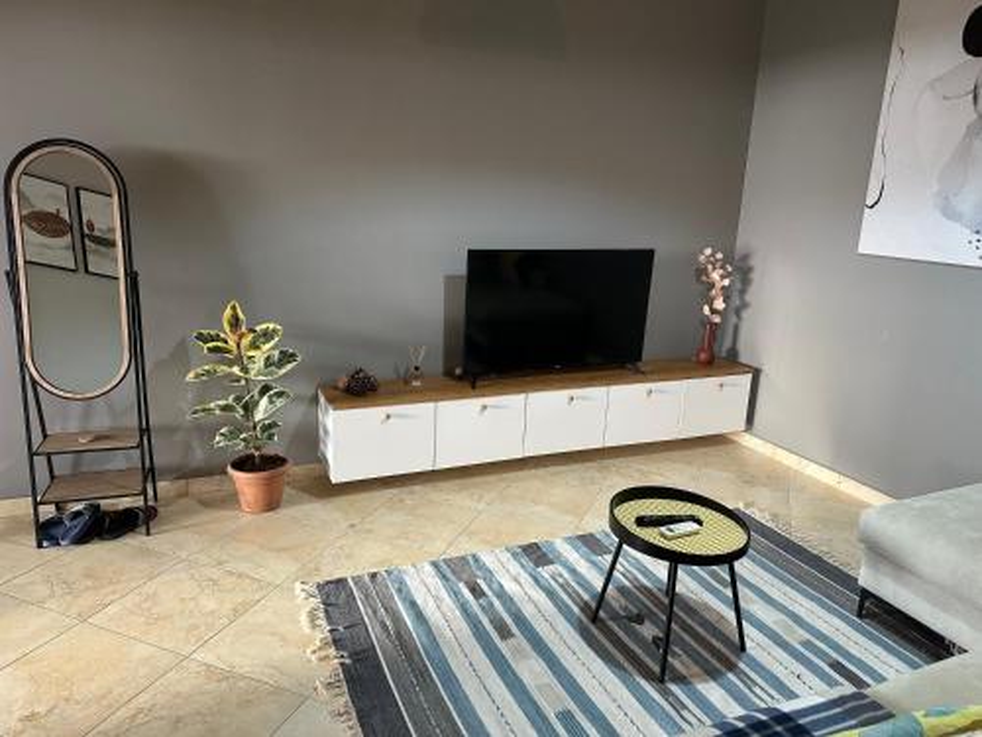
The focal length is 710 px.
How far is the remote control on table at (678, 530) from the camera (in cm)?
225.2
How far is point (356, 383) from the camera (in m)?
3.316
